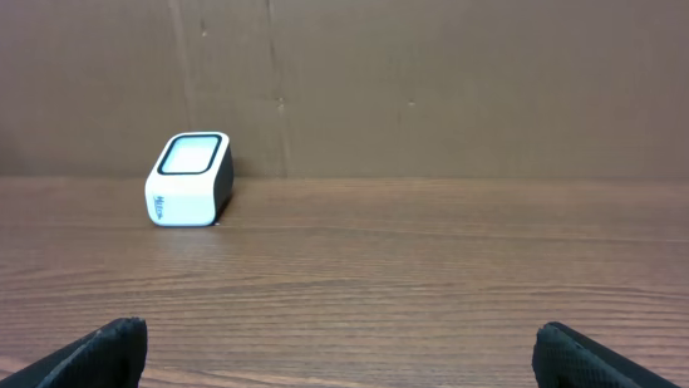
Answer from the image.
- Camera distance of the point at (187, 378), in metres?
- Roughly 0.309 metres.
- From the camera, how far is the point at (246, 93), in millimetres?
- Roughly 603 millimetres.
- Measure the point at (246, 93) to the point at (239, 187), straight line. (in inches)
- Roughly 5.6 inches.
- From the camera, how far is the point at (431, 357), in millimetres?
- Roughly 318 millimetres.
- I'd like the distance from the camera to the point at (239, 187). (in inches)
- Roughly 24.4 inches.
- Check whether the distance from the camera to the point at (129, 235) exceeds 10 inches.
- Yes.
